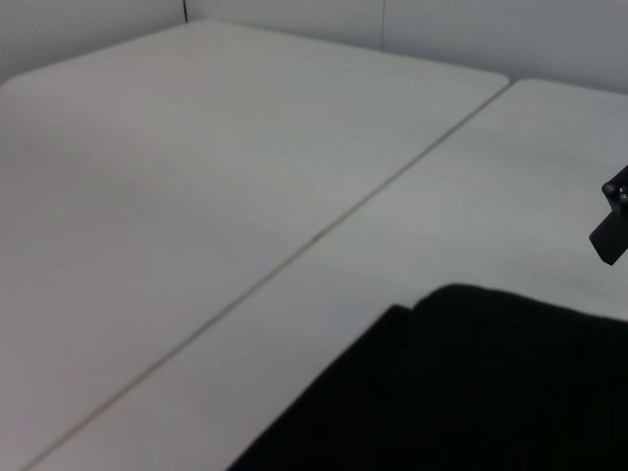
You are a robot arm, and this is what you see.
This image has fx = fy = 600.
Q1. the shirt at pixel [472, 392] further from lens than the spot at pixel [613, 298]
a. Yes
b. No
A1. b

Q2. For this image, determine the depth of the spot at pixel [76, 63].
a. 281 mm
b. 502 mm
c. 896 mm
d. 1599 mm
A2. c

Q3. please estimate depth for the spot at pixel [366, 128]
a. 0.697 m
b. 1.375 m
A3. a

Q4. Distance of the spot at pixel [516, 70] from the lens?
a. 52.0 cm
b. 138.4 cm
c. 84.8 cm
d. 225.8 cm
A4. c

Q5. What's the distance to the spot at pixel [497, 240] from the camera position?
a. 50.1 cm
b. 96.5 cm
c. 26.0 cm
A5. a

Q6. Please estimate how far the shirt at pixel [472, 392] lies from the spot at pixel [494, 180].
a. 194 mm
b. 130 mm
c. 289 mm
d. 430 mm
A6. c

